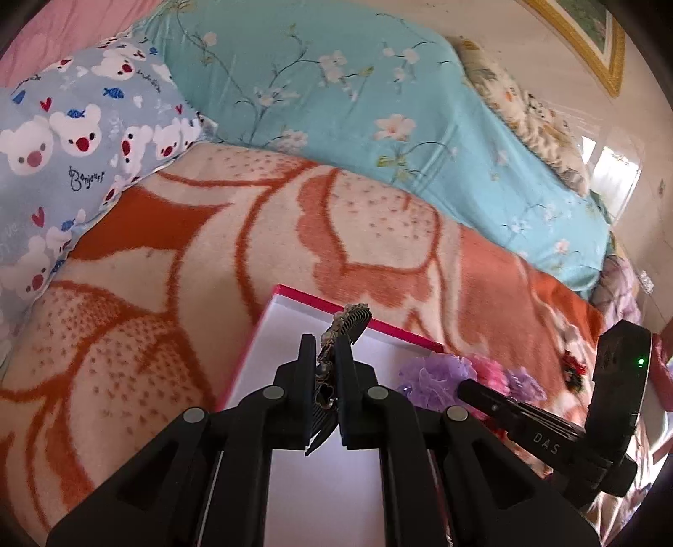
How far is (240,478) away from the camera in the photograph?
0.137ft

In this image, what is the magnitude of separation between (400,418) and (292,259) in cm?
27.8

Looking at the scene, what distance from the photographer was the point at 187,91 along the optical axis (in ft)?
1.13

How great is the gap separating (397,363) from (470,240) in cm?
29.4

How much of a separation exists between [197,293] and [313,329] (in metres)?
0.13

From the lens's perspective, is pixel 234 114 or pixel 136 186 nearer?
pixel 136 186

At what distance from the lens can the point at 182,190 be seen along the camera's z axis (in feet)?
1.09

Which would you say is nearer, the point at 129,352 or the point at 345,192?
the point at 129,352

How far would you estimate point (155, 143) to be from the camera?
0.29 m

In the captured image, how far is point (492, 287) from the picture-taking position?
1.412 feet

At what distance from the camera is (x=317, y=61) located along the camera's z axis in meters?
0.31

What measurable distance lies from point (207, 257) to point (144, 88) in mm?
273

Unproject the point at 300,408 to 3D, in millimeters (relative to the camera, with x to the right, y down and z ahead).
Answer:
(-7, 40, 70)

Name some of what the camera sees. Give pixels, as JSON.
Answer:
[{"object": "comb", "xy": [346, 324]}]

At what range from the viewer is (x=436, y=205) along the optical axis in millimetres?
459

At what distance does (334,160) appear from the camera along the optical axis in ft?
1.38

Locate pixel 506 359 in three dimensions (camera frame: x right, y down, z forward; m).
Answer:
(0.298, 0.138, 0.330)

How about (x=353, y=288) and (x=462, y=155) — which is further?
(x=462, y=155)
